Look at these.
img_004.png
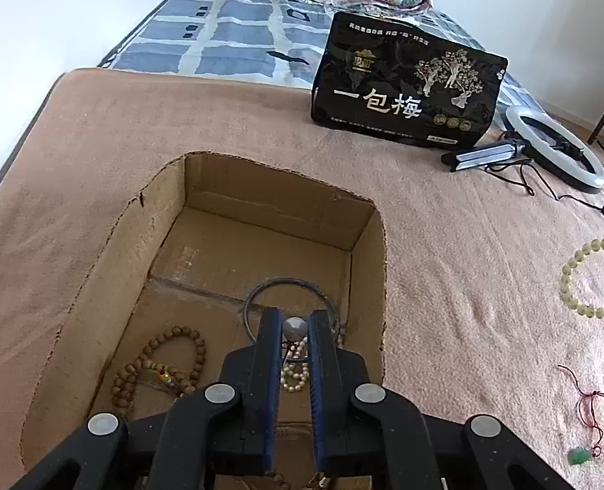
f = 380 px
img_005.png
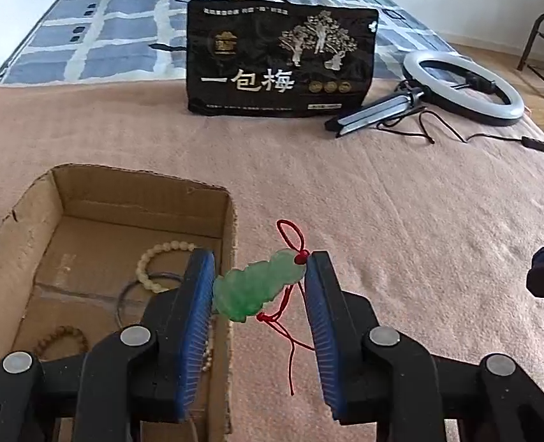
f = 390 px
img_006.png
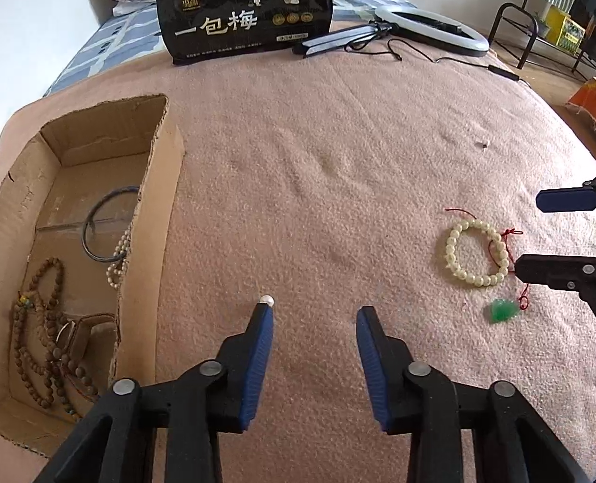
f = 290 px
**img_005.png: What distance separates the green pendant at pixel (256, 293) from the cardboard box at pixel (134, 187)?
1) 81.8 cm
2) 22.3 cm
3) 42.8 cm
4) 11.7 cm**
2

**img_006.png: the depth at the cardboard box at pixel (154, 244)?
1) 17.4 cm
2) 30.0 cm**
1

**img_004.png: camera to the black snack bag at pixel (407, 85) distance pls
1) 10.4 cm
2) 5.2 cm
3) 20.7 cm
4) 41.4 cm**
4

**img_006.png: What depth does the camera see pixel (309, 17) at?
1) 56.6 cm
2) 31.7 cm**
2

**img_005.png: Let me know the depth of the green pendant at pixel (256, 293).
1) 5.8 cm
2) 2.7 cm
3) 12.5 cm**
3

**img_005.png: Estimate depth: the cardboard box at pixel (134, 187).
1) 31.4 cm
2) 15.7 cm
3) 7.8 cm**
1

